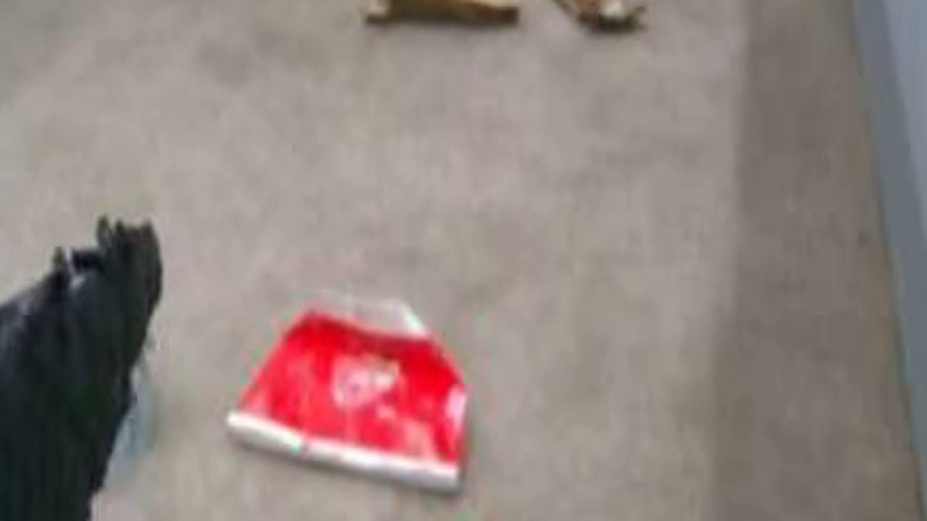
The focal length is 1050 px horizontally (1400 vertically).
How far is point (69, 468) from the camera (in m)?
0.099
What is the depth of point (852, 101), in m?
1.139
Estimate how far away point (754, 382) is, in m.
0.805
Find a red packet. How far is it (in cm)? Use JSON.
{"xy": [359, 389], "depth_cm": 73.7}
